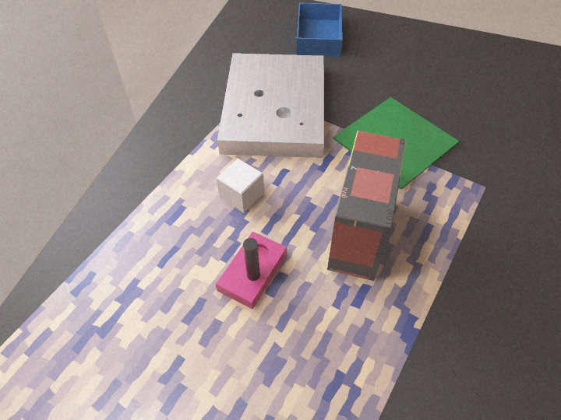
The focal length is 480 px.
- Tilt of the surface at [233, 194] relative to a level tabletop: 90°
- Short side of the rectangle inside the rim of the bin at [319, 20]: 6 centimeters
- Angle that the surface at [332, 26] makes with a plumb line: 90°
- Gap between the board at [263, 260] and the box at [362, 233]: 4 centimeters
